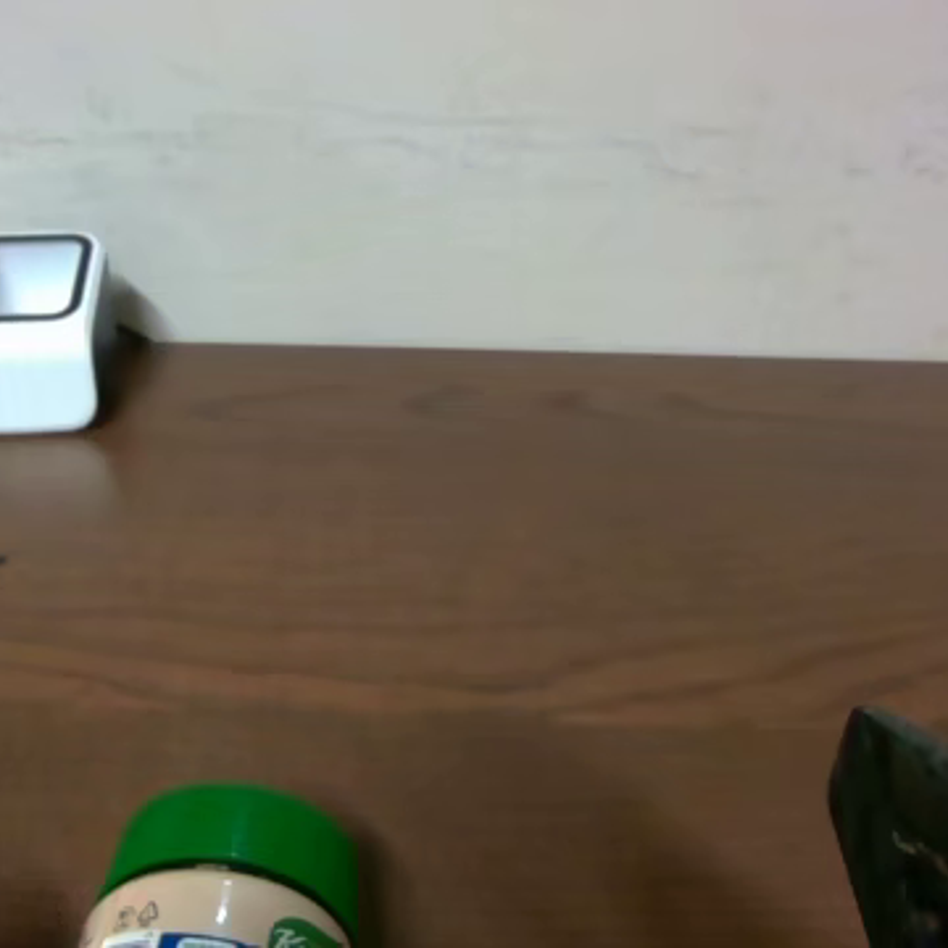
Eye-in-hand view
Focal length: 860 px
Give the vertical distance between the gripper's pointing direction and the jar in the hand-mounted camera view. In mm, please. down: 93 mm
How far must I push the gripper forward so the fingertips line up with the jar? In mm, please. roughly 65 mm
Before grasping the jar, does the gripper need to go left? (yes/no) yes
